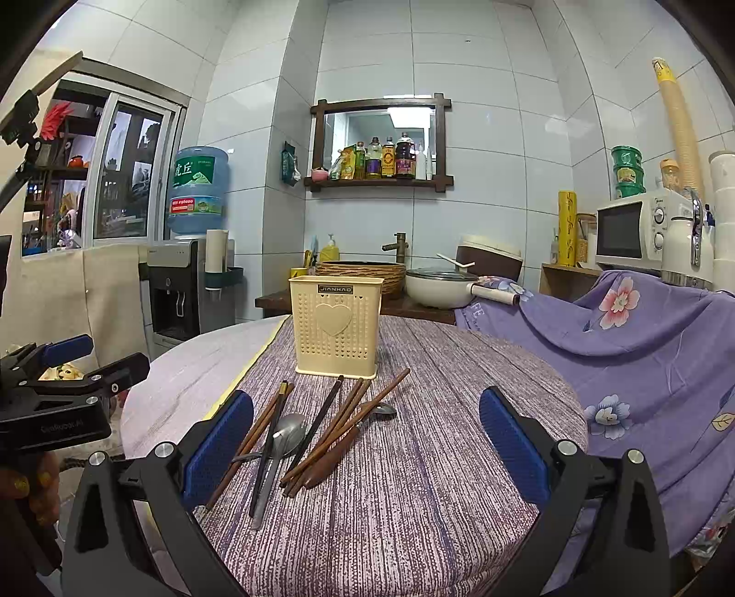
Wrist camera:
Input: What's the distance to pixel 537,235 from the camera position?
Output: 1230 millimeters
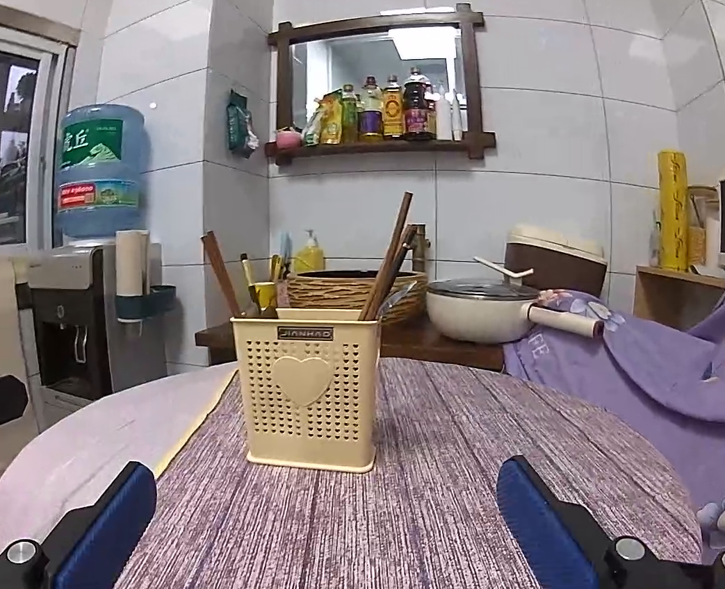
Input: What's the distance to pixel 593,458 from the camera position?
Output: 405 millimeters
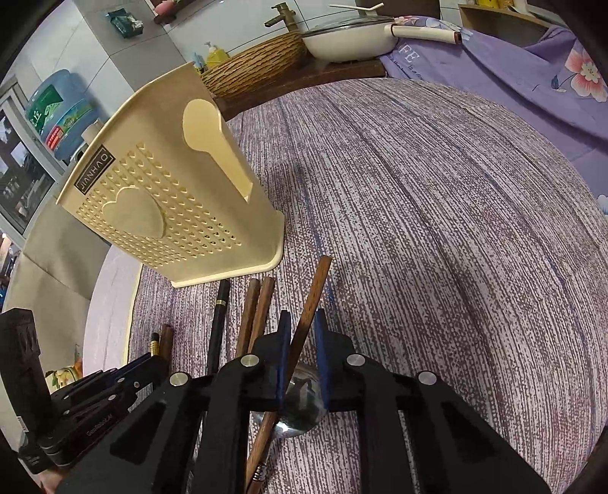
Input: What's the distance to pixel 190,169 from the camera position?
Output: 105 millimeters
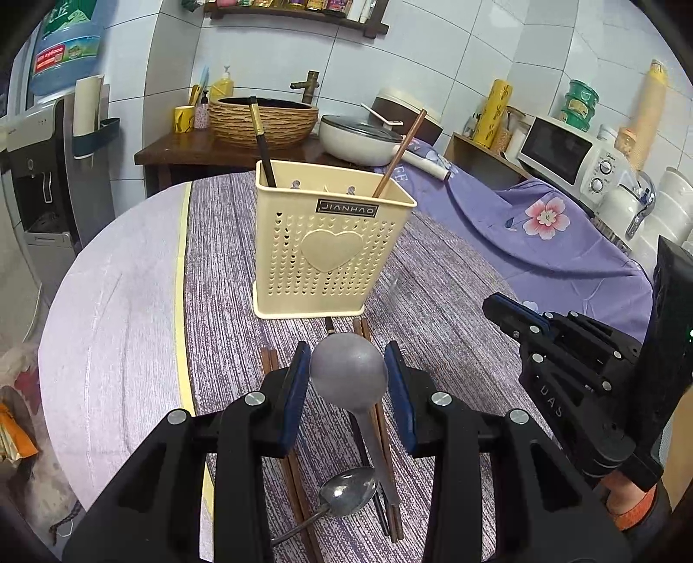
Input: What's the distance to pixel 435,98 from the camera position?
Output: 1014 millimeters
